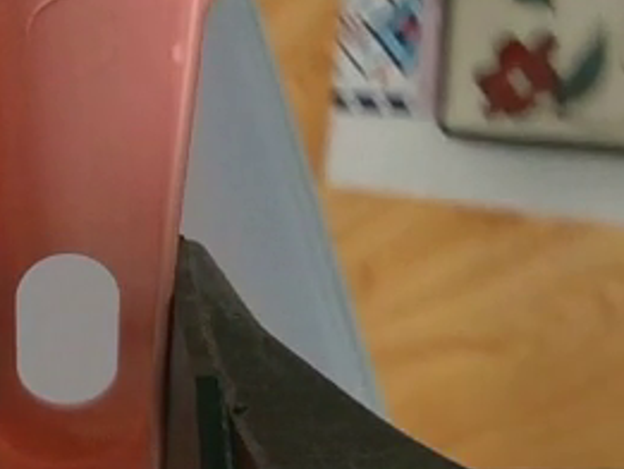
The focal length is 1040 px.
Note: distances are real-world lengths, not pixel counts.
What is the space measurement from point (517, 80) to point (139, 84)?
393mm

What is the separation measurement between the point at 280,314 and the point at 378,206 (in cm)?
8.4

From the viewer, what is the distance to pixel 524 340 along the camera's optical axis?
505mm

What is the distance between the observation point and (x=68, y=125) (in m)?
0.108

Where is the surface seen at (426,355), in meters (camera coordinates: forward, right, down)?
(0.545, 0.053, 0.058)

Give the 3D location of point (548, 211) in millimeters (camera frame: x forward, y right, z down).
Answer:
(490, 101, -12)

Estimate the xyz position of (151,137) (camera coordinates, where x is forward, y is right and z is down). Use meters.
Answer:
(0.111, -0.017, -0.010)

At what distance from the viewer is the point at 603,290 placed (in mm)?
475

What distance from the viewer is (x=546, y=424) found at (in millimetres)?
497

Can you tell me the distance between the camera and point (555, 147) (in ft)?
1.545

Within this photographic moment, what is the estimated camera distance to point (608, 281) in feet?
1.556

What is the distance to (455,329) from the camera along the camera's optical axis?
0.533 meters

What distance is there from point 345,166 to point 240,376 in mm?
480

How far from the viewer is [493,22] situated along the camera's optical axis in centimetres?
49.1

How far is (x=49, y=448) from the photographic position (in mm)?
124
